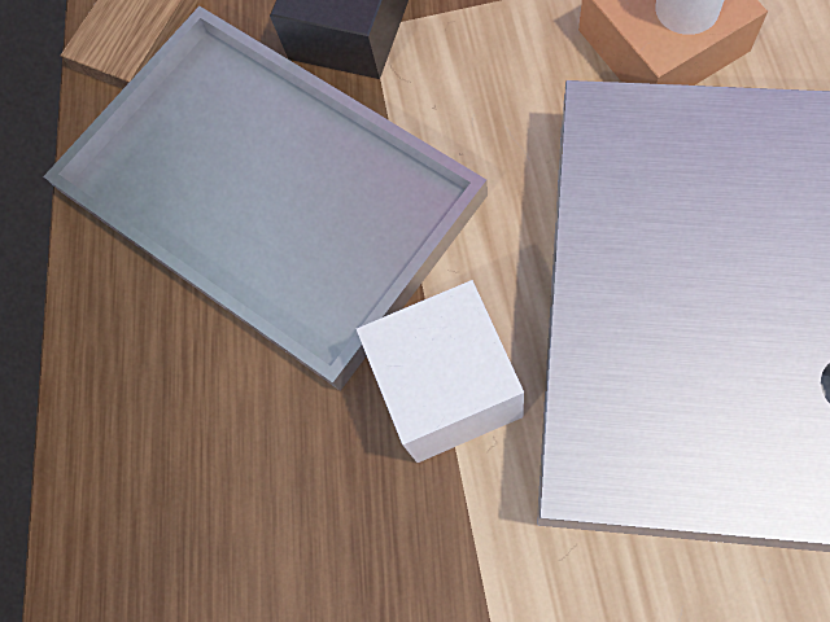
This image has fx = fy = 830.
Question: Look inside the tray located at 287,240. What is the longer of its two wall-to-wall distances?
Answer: 17.7 centimeters

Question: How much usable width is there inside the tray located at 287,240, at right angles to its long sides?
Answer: 11.2 centimeters

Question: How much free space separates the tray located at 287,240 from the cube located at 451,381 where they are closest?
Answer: 0.5 centimeters

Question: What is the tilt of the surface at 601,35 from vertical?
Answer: 0 deg

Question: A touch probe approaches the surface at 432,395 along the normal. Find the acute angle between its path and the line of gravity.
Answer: 0 deg

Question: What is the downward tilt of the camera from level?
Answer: 71 deg

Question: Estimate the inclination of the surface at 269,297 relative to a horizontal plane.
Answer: 0 deg

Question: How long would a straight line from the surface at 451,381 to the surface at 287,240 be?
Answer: 12.9 centimeters

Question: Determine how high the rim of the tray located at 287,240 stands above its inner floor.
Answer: 1.2 centimeters

